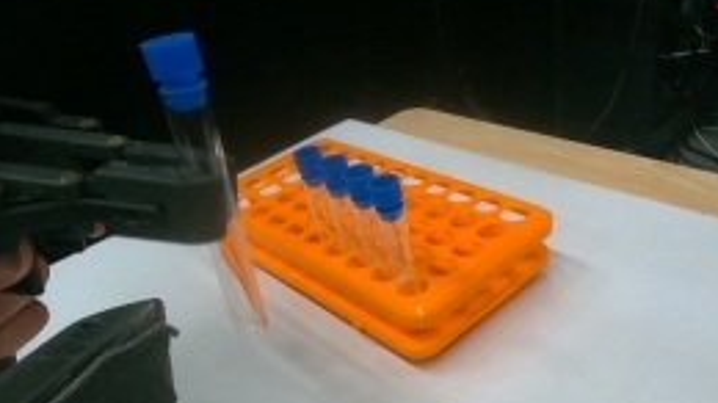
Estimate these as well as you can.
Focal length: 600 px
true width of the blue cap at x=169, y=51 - 0.016 m
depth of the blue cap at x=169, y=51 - 0.177 m
